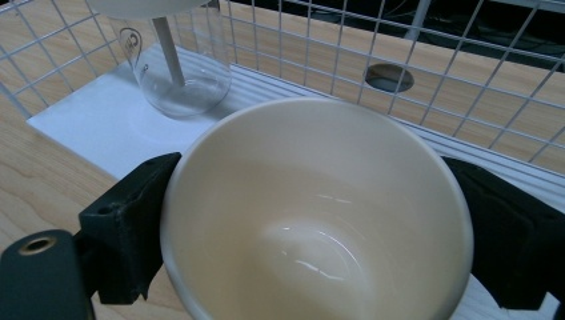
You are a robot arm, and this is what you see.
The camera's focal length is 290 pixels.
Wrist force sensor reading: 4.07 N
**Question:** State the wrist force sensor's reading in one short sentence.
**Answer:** The wrist force sensor reads 4.07 N.

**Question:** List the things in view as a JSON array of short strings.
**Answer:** ["cream bowl", "black gripper fingers", "clear glass container", "wire grid", "white board", "wooden surface"]

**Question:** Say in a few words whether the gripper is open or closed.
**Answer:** Open, around a bowl

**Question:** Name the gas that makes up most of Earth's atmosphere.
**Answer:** Nitrogen

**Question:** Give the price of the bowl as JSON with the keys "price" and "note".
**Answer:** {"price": null, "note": "The price can't be told from the photo."}

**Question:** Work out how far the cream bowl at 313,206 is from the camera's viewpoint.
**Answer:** The distance between the camera and the cream bowl at 313,206 comes out to 4.8 inches.

